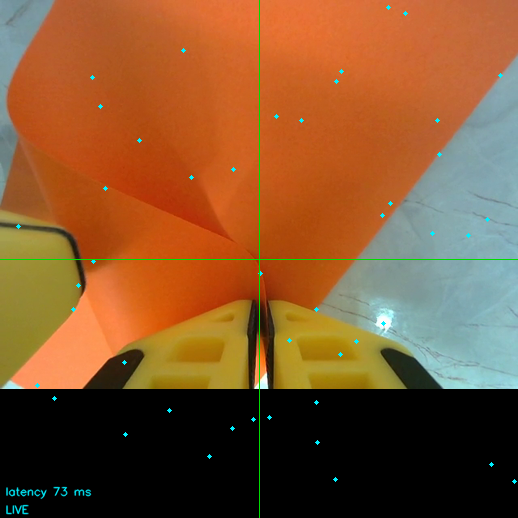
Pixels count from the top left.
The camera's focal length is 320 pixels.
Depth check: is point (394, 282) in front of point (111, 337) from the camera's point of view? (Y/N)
Y

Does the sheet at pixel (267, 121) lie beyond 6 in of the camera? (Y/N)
N

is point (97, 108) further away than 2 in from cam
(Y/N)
Y

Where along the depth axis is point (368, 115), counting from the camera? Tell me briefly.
The camera is separated from point (368, 115) by 2.8 in.

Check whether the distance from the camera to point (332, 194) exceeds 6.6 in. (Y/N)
N

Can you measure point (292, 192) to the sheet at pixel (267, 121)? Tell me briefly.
From point (292, 192) to the sheet at pixel (267, 121) it is 0.7 in.

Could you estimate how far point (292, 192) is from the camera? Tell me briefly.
In this image, the depth of point (292, 192) is roughly 3.2 in.

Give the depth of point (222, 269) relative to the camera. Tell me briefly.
The distance from the camera to point (222, 269) is 3.5 in.

